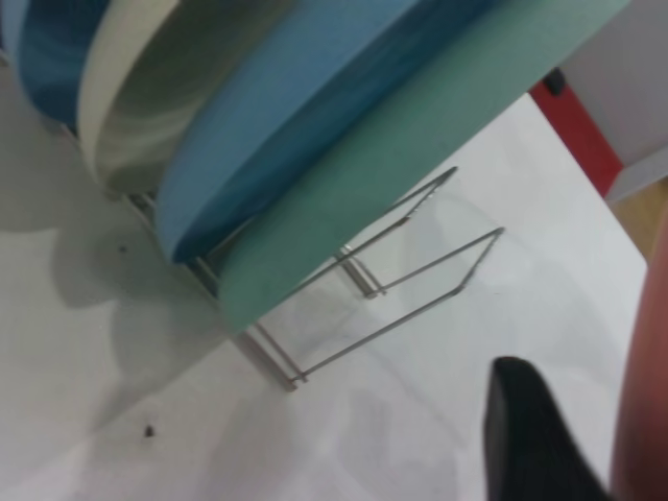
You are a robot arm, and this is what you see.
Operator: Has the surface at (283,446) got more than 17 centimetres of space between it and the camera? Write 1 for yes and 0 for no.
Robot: 1
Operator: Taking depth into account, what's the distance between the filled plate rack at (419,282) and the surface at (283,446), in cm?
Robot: 16.3 centimetres
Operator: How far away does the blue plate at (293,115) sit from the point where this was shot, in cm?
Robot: 17.8 centimetres
